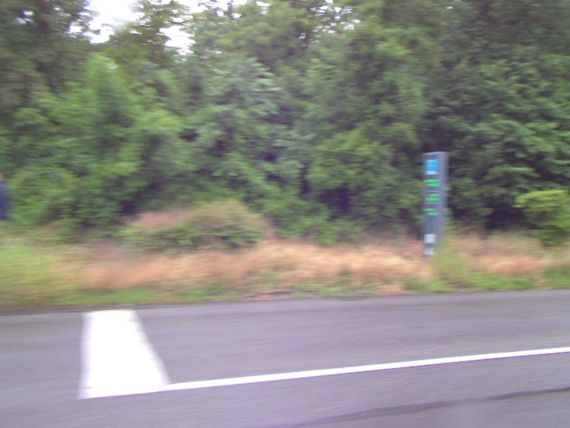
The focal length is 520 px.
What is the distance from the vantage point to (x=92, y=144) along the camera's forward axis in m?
13.5

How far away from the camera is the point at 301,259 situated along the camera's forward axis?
8.71 meters

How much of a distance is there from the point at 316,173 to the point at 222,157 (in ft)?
8.70

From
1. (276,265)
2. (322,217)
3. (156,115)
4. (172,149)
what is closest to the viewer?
(276,265)

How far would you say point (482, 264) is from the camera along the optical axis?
966 centimetres

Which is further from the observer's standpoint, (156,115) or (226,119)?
(226,119)

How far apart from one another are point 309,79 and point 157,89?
446 cm

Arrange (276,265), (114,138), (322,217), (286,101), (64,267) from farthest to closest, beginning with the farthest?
1. (286,101)
2. (322,217)
3. (114,138)
4. (276,265)
5. (64,267)

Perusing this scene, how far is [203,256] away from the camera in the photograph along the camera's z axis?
26.0ft

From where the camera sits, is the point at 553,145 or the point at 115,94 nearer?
the point at 115,94

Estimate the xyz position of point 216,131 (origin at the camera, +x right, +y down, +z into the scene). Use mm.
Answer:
(-1900, -2200, 14313)

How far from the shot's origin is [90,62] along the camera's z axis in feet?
36.6

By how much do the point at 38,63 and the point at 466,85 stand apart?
14.6 meters

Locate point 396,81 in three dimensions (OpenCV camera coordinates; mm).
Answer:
(3128, -3590, 14602)

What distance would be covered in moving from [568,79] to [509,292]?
11.6 meters

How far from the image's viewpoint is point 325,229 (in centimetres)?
1457

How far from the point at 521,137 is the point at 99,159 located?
12.6 metres

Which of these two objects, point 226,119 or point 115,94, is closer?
point 115,94

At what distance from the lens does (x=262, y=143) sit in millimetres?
16464

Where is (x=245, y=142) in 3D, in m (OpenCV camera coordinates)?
(-1.19, -2.09, 15.72)

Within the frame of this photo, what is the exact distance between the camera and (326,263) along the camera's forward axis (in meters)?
8.52

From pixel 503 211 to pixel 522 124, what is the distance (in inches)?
134

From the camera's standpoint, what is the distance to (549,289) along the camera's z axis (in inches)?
365
